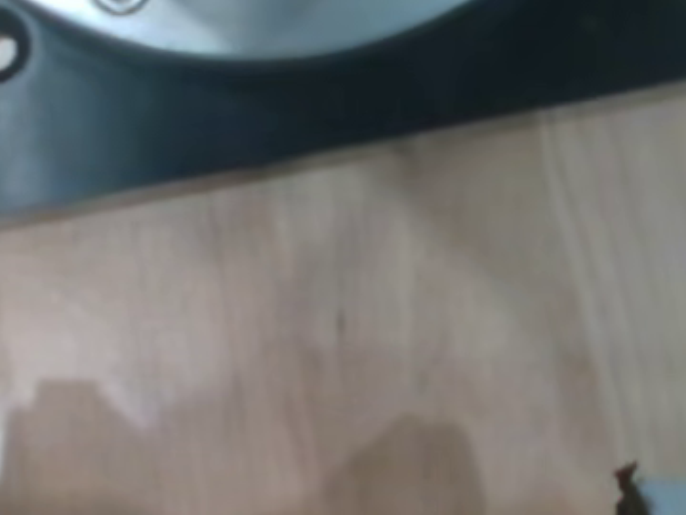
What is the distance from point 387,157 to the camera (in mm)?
173

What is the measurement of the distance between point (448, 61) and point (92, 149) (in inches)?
2.11

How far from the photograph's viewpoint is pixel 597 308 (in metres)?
0.173

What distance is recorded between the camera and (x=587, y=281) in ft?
0.567

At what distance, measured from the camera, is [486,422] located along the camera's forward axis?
17.2 centimetres

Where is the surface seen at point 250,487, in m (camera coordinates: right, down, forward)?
(-0.014, 0.034, 0.172)

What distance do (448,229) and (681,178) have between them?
35 millimetres

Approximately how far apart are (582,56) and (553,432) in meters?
0.055

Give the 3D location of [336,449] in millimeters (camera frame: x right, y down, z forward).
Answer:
(-1, 28, 172)

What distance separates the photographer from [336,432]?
0.565ft

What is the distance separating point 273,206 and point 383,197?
0.054 feet

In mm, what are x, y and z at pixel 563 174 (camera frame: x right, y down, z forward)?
(33, -12, 173)

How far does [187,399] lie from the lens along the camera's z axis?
0.564ft

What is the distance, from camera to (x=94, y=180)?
0.168 m

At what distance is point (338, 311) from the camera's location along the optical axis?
173mm

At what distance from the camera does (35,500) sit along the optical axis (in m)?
0.171

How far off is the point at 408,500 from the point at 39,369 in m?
0.058

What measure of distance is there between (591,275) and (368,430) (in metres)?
0.040
